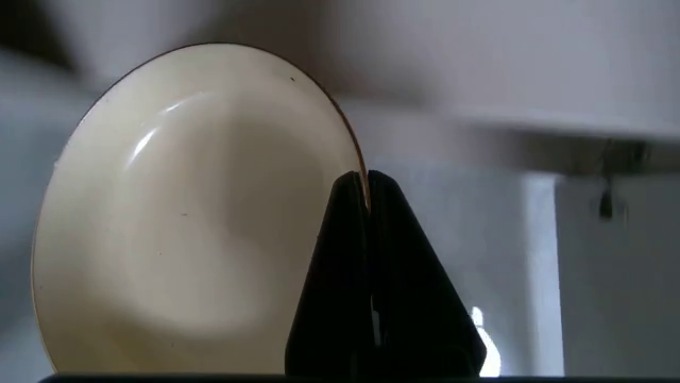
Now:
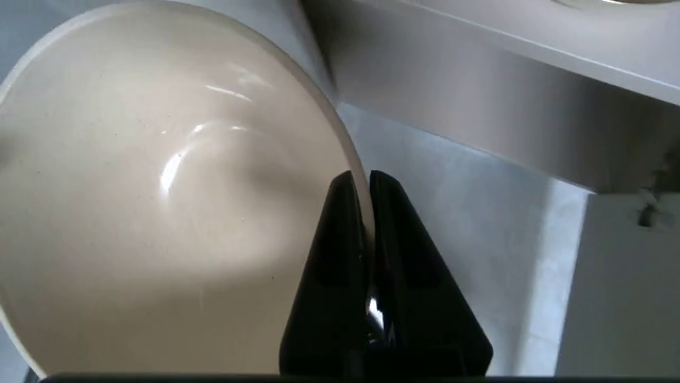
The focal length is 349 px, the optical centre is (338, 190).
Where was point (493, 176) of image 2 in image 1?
[461, 175]
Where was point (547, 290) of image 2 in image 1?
[546, 282]
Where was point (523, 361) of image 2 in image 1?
[536, 359]
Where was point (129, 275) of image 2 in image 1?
out of view
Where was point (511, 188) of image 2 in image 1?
[483, 184]
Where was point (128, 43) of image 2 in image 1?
out of view
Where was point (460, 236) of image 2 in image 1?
[442, 244]
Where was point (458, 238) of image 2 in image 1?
[440, 246]
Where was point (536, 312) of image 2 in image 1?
[538, 306]
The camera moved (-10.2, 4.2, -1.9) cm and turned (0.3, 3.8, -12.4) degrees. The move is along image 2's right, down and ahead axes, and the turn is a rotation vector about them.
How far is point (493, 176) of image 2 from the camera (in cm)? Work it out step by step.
Same point in image 1: (461, 175)
Lens distortion: small
Without the rotation = (461, 175) rotated by (-0.3, -3.8, 12.4) degrees = (436, 201)
Disparity in x = 436 - 493 = -57 px
Pixels from centre = 436 - 338 = 98 px
Depth = (focal length * move right - pixels from centre * move ahead) / disparity = (349 * (-10.2) - 98 * (-1.9)) / (-57) = (-3559.8 - (-186.2)) / (-57) = -3373.6 / (-57) = 59.2 cm
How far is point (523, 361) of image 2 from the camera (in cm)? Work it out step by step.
Same point in image 1: (536, 359)
Lens distortion: small
Without the rotation = (536, 359) rotated by (-0.3, -3.8, 12.4) degrees = (468, 391)
Disparity in x = 468 - 523 = -55 px
Pixels from centre = 468 - 338 = 130 px
Depth = (focal length * move right - pixels from centre * move ahead) / disparity = (349 * (-10.2) - 130 * (-1.9)) / (-55) = (-3559.8 - (-247)) / (-55) = -3312.8 / (-55) = 60.2 cm
